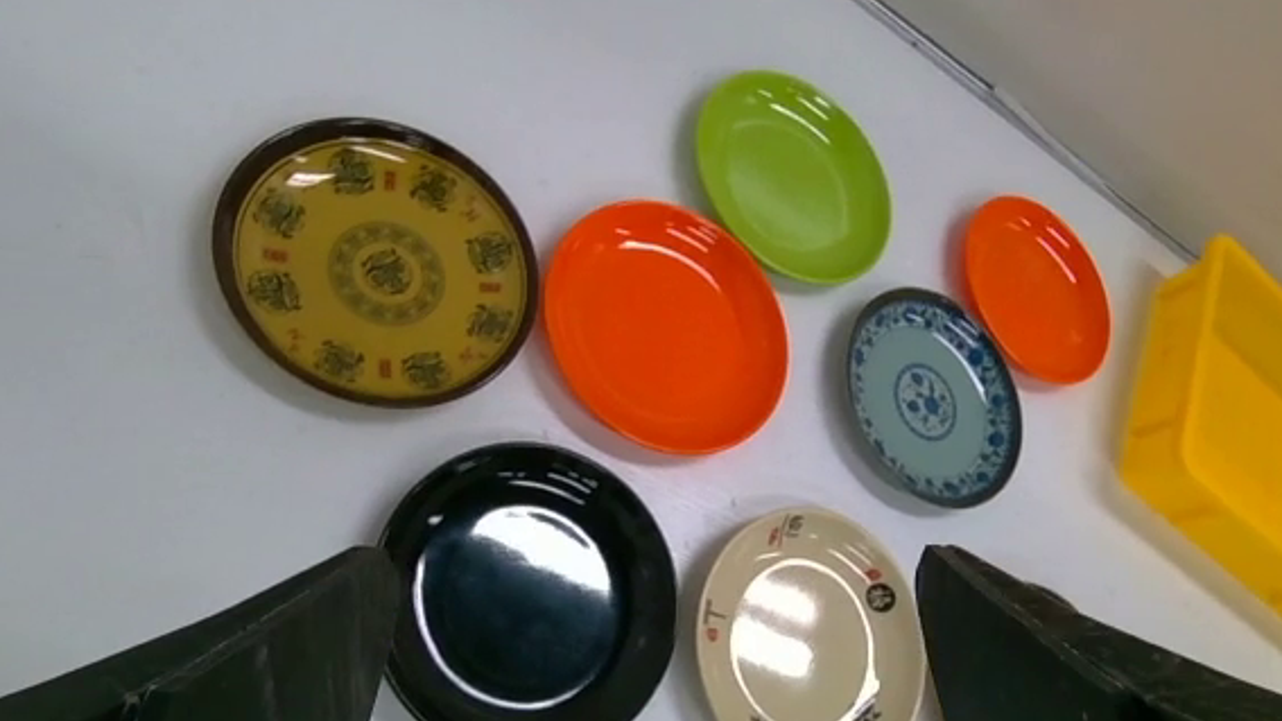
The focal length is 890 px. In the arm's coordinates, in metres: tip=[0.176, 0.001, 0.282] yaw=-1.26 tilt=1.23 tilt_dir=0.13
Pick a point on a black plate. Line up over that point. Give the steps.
Black plate: pixel (527, 597)
Going straight down, the gripper lands at: (384, 673)
Error right in the image: about 0.063 m
Error up in the image: about 0.037 m
Image right, in the arm's axes = (cos(yaw), sin(yaw)) = (cos(-1.26), sin(-1.26)) = (0.306, -0.952)
Image up, in the arm's axes = (-sin(yaw), cos(yaw)) = (0.952, 0.306)
Move = error right * image right + error up * image up = 0.063 * (0.306, -0.952) + 0.037 * (0.952, 0.306) = (0.055, -0.049) m
New position = tip + move = (0.176, 0.001) + (0.055, -0.049) = (0.231, -0.048) m
Distance to move = sqrt(0.055^2 + (-0.049)^2) = 0.074 m
Lined up before the move (within 0.02 m)? 0.074 >= 0.02, so no
